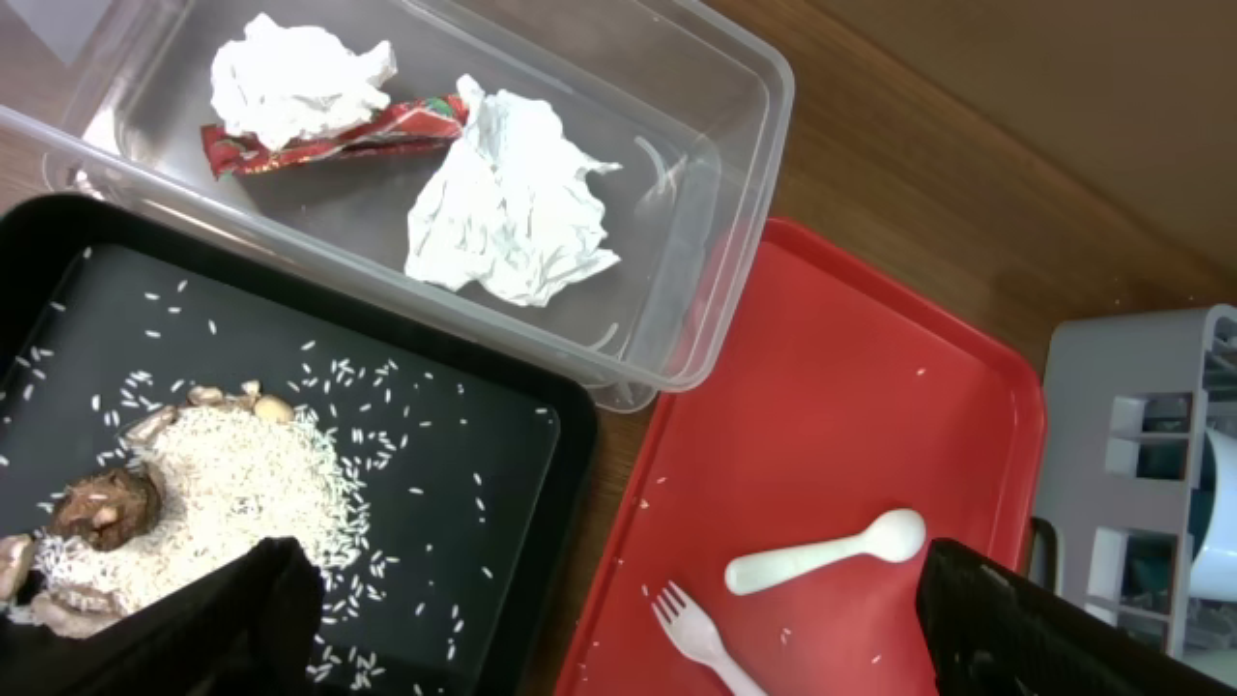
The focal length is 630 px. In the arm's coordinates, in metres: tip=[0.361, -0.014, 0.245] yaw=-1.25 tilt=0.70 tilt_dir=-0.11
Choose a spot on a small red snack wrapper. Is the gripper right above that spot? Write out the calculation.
Small red snack wrapper: at (341, 132)
Going straight down, the gripper lands at: (457, 487)
Offset right in the image ≈ -0.069 m
Offset up in the image ≈ 0.173 m
Image right, in the arm's axes = (cos(yaw), sin(yaw)) = (cos(-1.25), sin(-1.25)) = (0.315, -0.949)
Image up, in the arm's axes = (-sin(yaw), cos(yaw)) = (0.949, 0.315)
Move = offset right × image right + offset up × image up = -0.069 × (0.315, -0.949) + 0.173 × (0.949, 0.315) = (0.142, 0.120) m
New position = tip + move = (0.361, -0.014) + (0.142, 0.120) = (0.503, 0.106) m
Length of the move = √(0.142² + 0.120²) = 0.186 m
Lined up (within 0.02 m)? 0.186 ≥ 0.02, so no
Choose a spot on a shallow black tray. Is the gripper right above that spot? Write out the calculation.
Shallow black tray: at (507, 492)
Going straight down, the gripper lands at: (457, 487)
Offset right in the image ≈ 0.027 m
Offset up in the image ≈ -0.003 m
Image right, in the arm's axes = (cos(yaw), sin(yaw)) = (cos(-1.25), sin(-1.25)) = (0.315, -0.949)
Image up, in the arm's axes = (-sin(yaw), cos(yaw)) = (0.949, 0.315)
Move = offset right × image right + offset up × image up = 0.027 × (0.315, -0.949) + (-0.003) × (0.949, 0.315) = (0.006, -0.027) m
New position = tip + move = (0.361, -0.014) + (0.006, -0.027) = (0.367, -0.041) m
Length of the move = √(0.006² + (-0.027)²) = 0.028 m
Lined up (within 0.02 m)? 0.028 ≥ 0.02, so no
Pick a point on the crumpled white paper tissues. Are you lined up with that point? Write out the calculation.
Crumpled white paper tissues: at (507, 203)
Going straight down, the gripper lands at: (457, 487)
Offset right in the image ≈ 0.016 m
Offset up in the image ≈ 0.154 m
Image right, in the arm's axes = (cos(yaw), sin(yaw)) = (cos(-1.25), sin(-1.25)) = (0.315, -0.949)
Image up, in the arm's axes = (-sin(yaw), cos(yaw)) = (0.949, 0.315)
Move = offset right × image right + offset up × image up = 0.016 × (0.315, -0.949) + 0.154 × (0.949, 0.315) = (0.151, 0.033) m
New position = tip + move = (0.361, -0.014) + (0.151, 0.033) = (0.512, 0.019) m
Length of the move = √(0.151² + 0.033²) = 0.155 m
Lined up (within 0.02 m)? 0.155 ≥ 0.02, so no
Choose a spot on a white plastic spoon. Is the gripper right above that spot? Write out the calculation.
White plastic spoon: at (822, 557)
Going straight down, the gripper lands at: (457, 487)
Offset right in the image ≈ 0.224 m
Offset up in the image ≈ -0.044 m
Image right, in the arm's axes = (cos(yaw), sin(yaw)) = (cos(-1.25), sin(-1.25)) = (0.315, -0.949)
Image up, in the arm's axes = (-sin(yaw), cos(yaw)) = (0.949, 0.315)
Move = offset right × image right + offset up × image up = 0.224 × (0.315, -0.949) + (-0.044) × (0.949, 0.315) = (0.029, -0.226) m
New position = tip + move = (0.361, -0.014) + (0.029, -0.226) = (0.390, -0.240) m
Length of the move = √(0.029² + (-0.226)²) = 0.228 m
Lined up (within 0.02 m)? 0.228 ≥ 0.02, so no
